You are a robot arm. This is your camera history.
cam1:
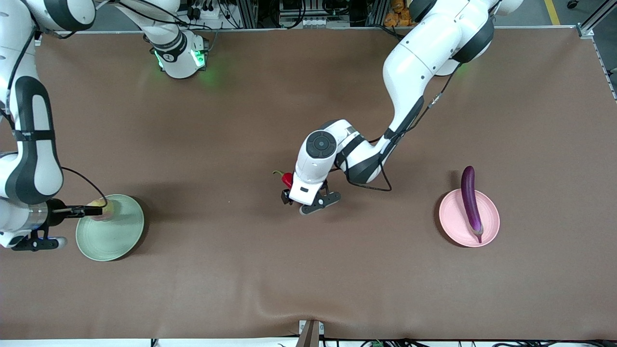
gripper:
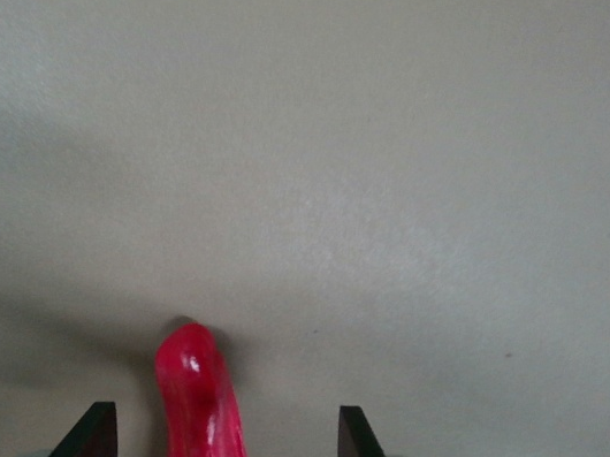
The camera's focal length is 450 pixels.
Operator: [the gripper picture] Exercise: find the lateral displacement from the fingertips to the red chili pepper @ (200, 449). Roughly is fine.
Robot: 11mm to the left
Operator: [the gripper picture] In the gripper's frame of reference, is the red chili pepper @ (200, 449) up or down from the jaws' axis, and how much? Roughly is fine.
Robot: 9mm down
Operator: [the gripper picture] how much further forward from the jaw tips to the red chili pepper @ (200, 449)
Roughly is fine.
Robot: around 9mm
